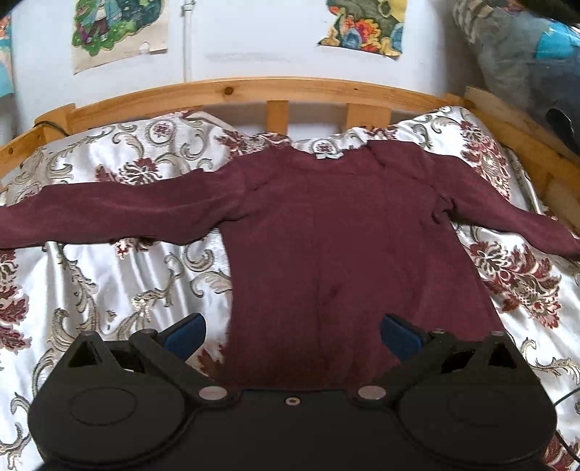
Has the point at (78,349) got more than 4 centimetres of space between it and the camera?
yes

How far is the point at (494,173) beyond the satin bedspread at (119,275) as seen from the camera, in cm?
12.3 centimetres

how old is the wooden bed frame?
Can't tell the wooden frame's age from a photo.

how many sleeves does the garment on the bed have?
Two sleeves

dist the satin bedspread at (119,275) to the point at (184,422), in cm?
31.9 centimetres

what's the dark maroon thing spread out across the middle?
It's a long-sleeved top laid flat on the bed.

